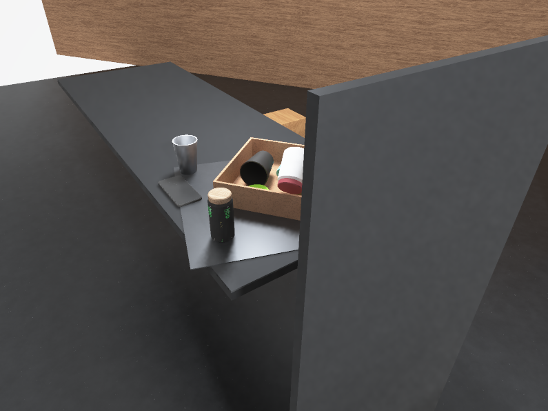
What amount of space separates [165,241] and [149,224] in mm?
204

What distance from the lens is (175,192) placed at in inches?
46.52

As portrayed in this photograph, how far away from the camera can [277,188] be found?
1.215m

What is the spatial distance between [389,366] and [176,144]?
0.839 m

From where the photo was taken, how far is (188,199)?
115.2 centimetres

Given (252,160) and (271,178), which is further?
(271,178)

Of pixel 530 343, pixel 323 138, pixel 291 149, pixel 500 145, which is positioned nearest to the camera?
pixel 323 138

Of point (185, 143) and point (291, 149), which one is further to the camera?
point (185, 143)

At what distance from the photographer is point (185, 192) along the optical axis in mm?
1185

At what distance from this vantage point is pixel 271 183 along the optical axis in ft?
4.061

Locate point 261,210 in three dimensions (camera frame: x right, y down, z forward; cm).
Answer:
(-3.4, 1.4, 110.9)

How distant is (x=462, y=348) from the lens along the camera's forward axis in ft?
5.580

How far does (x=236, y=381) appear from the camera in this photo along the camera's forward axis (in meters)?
1.568

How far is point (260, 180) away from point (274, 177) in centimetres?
5.3

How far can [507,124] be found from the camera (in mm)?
693

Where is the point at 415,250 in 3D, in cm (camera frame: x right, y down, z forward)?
(25.0, 8.0, 71.8)

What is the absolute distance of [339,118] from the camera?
44.6cm

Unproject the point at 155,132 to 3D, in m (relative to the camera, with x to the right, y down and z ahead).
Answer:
(-0.456, -0.283, 1.558)

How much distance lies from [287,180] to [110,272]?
1393mm

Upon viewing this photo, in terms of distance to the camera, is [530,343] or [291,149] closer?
[291,149]

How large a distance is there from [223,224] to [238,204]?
0.160m

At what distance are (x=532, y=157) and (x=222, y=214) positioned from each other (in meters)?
0.673

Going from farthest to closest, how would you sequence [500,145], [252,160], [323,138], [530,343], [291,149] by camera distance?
[530,343] > [252,160] > [291,149] > [500,145] > [323,138]
